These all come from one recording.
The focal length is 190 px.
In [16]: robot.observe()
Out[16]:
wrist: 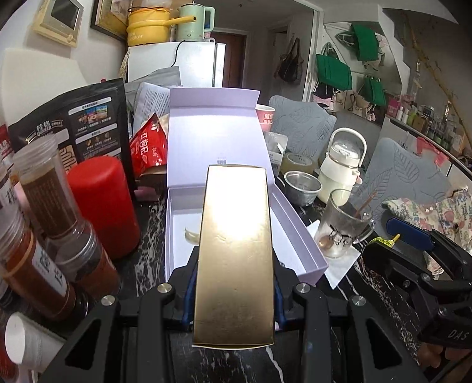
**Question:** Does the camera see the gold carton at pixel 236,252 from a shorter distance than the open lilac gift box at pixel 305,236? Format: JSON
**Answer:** {"value": true}

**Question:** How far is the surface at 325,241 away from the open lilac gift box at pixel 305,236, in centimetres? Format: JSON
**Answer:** {"value_cm": 4.3}

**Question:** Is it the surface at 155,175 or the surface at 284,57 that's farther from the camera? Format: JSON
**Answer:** {"value": "surface at 284,57"}

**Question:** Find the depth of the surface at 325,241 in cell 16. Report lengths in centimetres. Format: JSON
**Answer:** {"value_cm": 30.1}

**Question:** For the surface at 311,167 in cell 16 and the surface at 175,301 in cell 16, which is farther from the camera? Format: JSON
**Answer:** {"value": "surface at 311,167 in cell 16"}

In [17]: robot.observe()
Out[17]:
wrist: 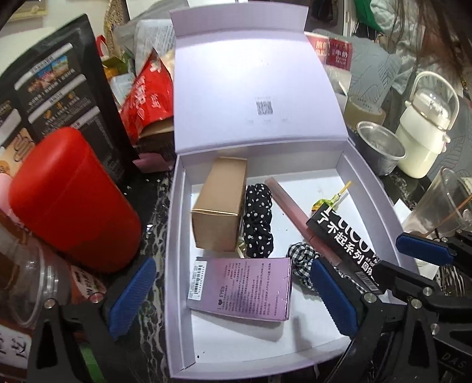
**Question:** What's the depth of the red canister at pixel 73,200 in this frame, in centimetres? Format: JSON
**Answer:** {"value_cm": 11.0}

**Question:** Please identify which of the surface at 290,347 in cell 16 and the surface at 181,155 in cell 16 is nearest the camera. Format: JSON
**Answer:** {"value": "surface at 290,347 in cell 16"}

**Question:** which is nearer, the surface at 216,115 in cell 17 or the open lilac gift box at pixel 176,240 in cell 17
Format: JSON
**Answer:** {"value": "open lilac gift box at pixel 176,240 in cell 17"}

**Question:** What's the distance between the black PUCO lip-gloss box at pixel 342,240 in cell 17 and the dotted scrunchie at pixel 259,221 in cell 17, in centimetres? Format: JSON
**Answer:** {"value_cm": 8.2}

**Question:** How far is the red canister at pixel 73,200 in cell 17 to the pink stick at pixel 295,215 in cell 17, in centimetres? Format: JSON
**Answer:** {"value_cm": 21.4}

